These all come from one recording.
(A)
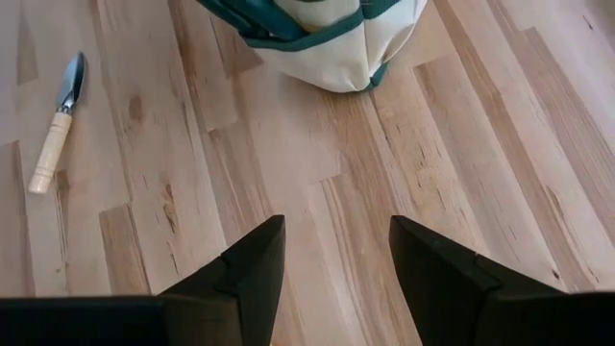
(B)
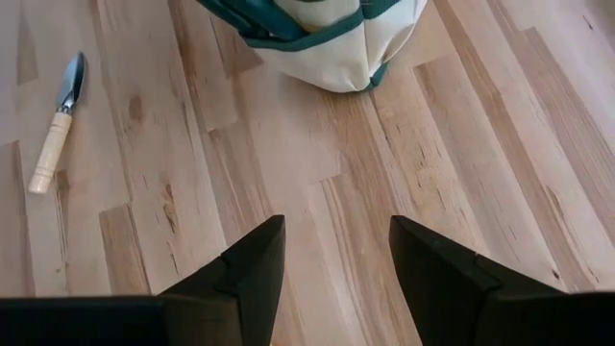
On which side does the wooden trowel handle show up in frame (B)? left
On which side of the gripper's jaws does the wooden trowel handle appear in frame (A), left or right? left
